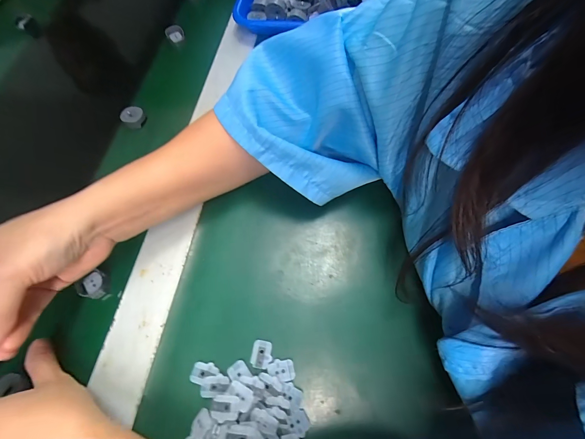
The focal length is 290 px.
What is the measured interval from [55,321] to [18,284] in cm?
9.3

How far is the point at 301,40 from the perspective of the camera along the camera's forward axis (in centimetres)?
23.1

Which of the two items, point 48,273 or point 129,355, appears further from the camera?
point 129,355

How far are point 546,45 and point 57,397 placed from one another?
353 millimetres

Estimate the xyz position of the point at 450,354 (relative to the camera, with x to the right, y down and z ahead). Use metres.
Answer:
(0.100, 0.086, 0.183)

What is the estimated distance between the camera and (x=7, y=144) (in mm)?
401

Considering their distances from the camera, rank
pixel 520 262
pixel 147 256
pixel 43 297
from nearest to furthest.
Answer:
pixel 520 262
pixel 43 297
pixel 147 256

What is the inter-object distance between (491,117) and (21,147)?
55.8 cm

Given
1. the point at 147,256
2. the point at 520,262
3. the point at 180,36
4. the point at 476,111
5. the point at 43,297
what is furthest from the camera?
the point at 180,36

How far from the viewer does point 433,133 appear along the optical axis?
169 mm

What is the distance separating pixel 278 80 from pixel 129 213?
0.172 meters

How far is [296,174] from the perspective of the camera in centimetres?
25.7

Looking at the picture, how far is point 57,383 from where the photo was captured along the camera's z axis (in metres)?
0.218

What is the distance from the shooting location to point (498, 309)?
17.9cm

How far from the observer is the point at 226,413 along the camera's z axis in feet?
0.701

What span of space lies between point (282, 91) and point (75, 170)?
1.305 feet

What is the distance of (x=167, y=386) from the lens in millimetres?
245

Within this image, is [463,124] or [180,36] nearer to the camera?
[463,124]

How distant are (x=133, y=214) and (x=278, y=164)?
0.127 meters

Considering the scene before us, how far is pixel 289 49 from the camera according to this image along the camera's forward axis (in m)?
0.242

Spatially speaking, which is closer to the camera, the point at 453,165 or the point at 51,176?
the point at 453,165

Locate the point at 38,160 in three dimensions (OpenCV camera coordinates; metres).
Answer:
(-0.381, -0.088, 0.430)

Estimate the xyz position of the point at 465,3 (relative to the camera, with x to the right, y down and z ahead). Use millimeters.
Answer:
(92, -115, 153)
